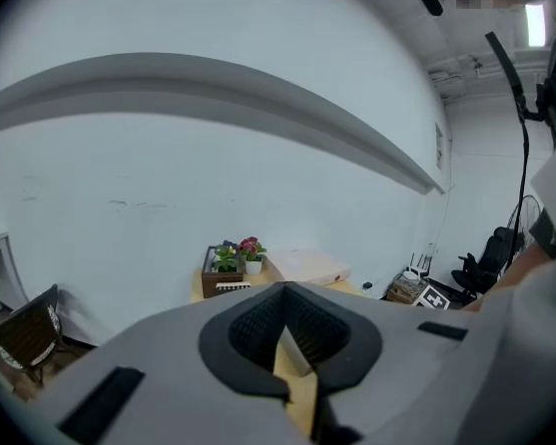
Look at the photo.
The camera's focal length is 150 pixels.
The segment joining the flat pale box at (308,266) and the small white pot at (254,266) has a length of 221 mm.
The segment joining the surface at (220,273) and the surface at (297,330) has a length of 396 mm.
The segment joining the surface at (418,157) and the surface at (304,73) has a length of 1113 mm.
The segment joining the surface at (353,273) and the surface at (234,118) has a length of 1225 mm.
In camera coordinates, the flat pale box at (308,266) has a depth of 602 mm.
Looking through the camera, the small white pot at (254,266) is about 590 mm away.
